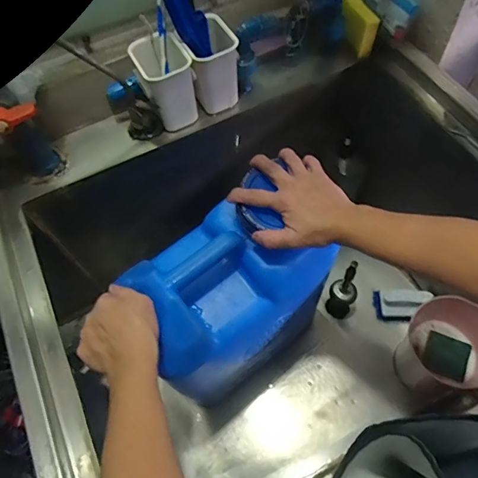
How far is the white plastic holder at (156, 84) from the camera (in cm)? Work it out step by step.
Edges: (146, 35), (191, 125)
True size ≈ 14.6 cm
Size in the image = sqrt((191 - 146)^2 + (125 - 35)^2) = 101 px
Focal length ≈ 430 px
Distance = focal length * true size / size in the image = 430 * 14.6 / 101 = 62.2 cm
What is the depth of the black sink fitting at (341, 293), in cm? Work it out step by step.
Edges: (354, 260), (334, 318)
True size ≈ 11.9 cm
Size in the image = sqrt((354 - 334)^2 + (318 - 260)^2) = 61 px
Distance = focal length * true size / size in the image = 430 * 11.9 / 61 = 83.9 cm
